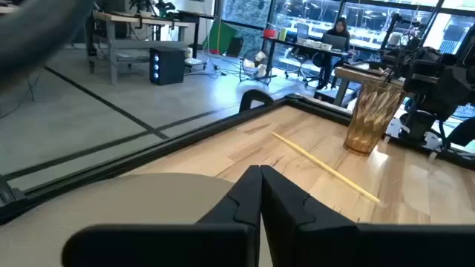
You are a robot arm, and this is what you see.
- Robot, is the yellow stick under 300 millimetres from your finger tips?
- No
